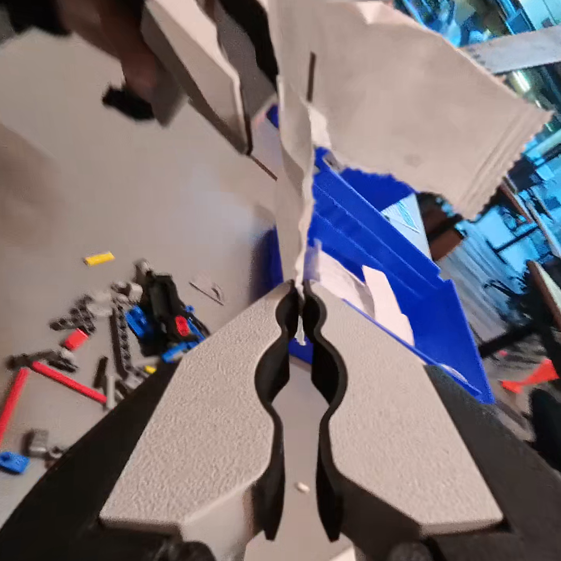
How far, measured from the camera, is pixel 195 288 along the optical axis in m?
0.40

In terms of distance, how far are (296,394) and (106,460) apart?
0.35m

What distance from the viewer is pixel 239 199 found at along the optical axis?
0.54 metres

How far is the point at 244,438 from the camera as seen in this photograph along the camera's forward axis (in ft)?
0.24

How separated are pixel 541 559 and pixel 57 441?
0.855 feet

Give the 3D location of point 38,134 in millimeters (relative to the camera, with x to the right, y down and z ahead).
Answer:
(-196, -117, 372)

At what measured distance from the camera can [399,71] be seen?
0.11 meters

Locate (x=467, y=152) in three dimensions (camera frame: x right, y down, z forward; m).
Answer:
(0.053, -0.035, 0.122)

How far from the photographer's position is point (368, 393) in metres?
0.08

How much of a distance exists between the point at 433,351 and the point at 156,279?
1.351 ft

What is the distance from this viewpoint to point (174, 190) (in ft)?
1.50

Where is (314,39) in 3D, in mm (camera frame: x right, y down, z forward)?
(9, -59, 112)

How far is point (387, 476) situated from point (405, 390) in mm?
22

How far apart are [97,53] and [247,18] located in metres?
0.36

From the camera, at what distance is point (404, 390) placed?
0.08m

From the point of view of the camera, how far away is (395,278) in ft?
2.04

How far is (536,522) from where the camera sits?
0.192 feet
